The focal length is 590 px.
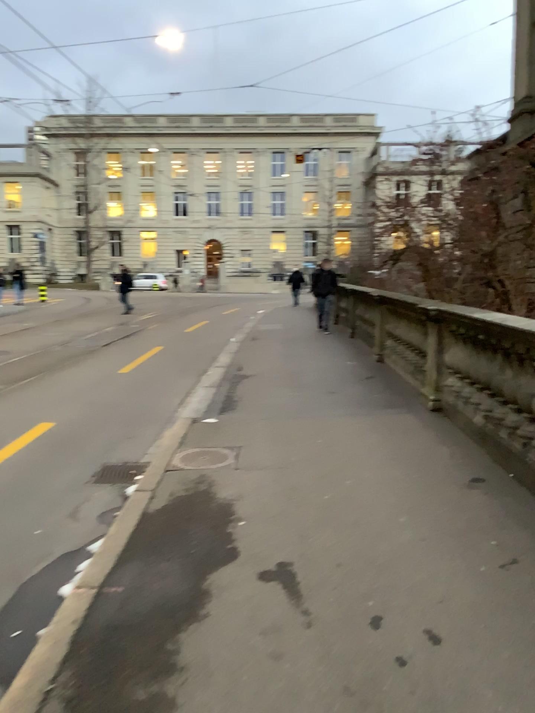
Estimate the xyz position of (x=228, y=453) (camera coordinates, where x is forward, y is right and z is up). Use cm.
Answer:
(475, -31, -85)

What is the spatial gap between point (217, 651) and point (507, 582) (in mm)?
1392

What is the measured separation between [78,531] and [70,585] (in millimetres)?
671

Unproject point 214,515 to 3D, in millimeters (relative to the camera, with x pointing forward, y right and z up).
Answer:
(3615, -318, -1022)

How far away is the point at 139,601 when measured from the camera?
2.70 metres

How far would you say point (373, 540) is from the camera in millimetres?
3234

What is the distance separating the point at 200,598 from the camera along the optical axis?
2.71m

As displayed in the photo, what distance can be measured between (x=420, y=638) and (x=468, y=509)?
1.36m

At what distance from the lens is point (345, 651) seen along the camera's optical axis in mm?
2311

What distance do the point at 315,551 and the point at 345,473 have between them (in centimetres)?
119

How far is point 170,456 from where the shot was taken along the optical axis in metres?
4.78

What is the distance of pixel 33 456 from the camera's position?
4918mm

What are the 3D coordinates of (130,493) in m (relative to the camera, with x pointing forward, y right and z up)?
(4.08, -0.94, -1.00)

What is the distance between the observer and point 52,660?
7.62 feet

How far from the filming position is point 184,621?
8.34 feet

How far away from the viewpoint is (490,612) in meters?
2.53
